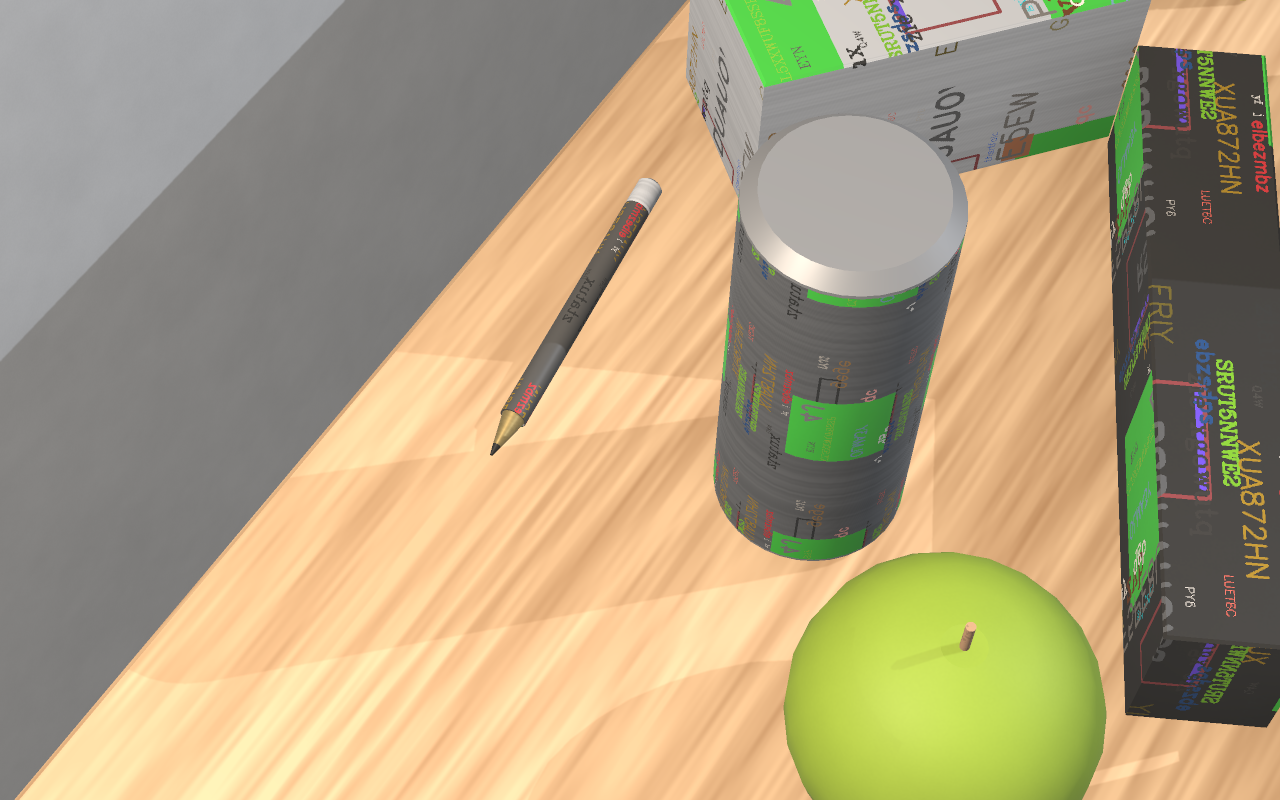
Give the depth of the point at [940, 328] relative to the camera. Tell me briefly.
About 0.529 metres.
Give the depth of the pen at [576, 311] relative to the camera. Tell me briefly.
About 0.636 metres.
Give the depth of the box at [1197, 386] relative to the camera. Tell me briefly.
About 0.579 metres.
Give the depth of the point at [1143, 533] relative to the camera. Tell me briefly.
About 0.576 metres.
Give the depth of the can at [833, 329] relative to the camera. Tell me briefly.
About 0.503 metres.
